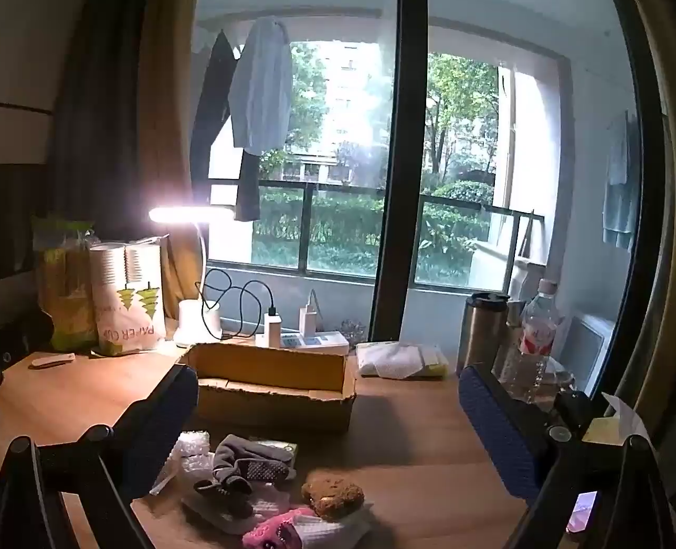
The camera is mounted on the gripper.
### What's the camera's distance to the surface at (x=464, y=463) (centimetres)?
The camera is 35.9 cm from the surface at (x=464, y=463).

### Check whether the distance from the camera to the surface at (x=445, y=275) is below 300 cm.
Yes.

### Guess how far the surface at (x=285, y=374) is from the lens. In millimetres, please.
Roughly 518 mm from the viewpoint.

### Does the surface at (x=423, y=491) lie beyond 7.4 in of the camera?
Yes.

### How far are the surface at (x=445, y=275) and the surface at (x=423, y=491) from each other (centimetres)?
roughly 204.0 cm

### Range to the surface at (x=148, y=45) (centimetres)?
The surface at (x=148, y=45) sits about 47.5 cm away.

